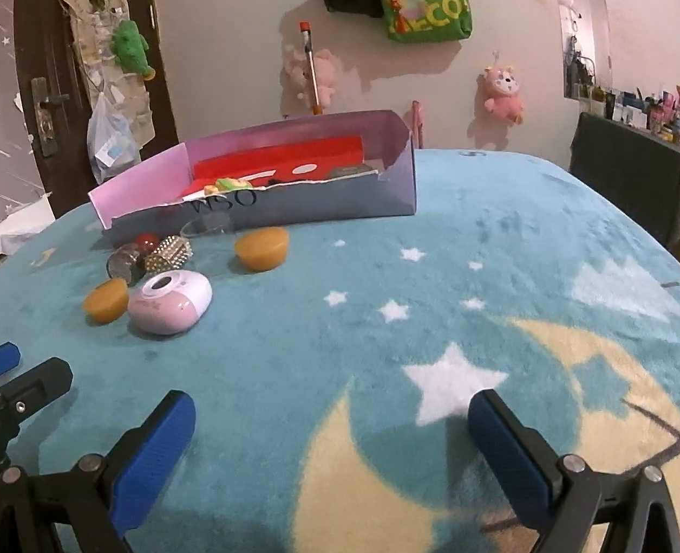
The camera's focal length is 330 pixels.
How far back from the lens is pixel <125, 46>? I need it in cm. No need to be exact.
77 cm
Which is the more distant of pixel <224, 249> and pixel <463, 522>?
pixel <224, 249>
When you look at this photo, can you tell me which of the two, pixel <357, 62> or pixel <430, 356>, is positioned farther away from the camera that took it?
pixel <357, 62>
